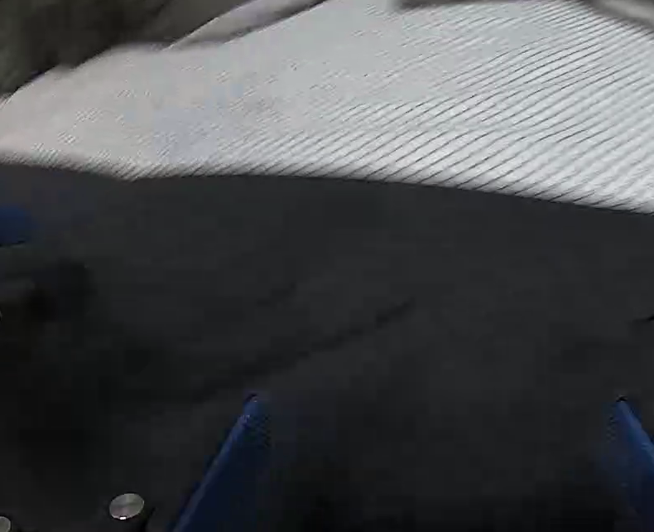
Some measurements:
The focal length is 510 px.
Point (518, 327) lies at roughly 7 in from the camera.
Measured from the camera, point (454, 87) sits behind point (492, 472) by 8 in.
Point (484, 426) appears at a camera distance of 6 in.
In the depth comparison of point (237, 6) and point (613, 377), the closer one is point (613, 377).
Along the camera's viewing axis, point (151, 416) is 7 in out.
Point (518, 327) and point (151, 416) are 6 in apart.
